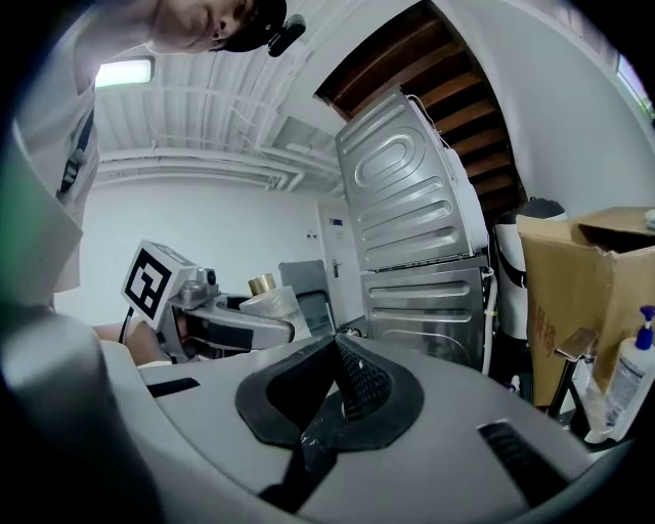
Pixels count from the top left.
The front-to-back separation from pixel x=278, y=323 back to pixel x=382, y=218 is forty-eight centimetres.
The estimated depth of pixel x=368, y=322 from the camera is seventy centimetres.
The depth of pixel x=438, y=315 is forty-six centimetres.
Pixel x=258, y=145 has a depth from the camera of one hundred twenty-eight centimetres.
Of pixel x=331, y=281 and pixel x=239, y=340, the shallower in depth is pixel x=239, y=340.
